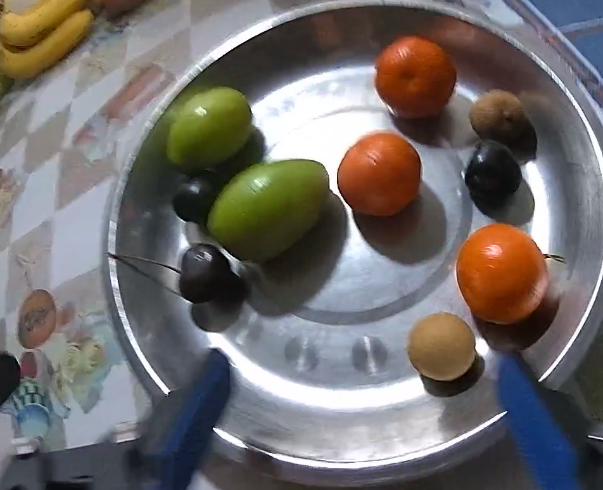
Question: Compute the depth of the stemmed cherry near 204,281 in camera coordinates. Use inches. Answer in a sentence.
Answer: In this image, the depth of the stemmed cherry near 204,281 is roughly 6.6 inches.

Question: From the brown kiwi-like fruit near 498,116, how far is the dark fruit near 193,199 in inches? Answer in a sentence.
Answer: The segment joining the brown kiwi-like fruit near 498,116 and the dark fruit near 193,199 has a length of 5.8 inches.

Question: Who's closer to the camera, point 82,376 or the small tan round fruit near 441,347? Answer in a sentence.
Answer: In this photo, of point 82,376 and the small tan round fruit near 441,347, the one closer to the camera is the small tan round fruit near 441,347.

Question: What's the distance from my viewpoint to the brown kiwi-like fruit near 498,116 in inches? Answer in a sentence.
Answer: The distance between the camera and the brown kiwi-like fruit near 498,116 comes out to 5.9 inches.

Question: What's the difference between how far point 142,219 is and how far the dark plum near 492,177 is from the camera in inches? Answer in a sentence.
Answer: Relative to the dark plum near 492,177, point 142,219 is further back by 1.8 inches.

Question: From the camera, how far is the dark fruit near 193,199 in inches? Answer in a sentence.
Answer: Measured from the camera, the dark fruit near 193,199 is 7.3 inches away.

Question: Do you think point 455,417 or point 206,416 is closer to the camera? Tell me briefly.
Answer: Depth-wise, of point 455,417 and point 206,416, the nearer is point 206,416.

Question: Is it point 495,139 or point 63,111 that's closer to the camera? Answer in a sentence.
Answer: Looking at point 495,139 and point 63,111, what sits nearer the lens is point 495,139.

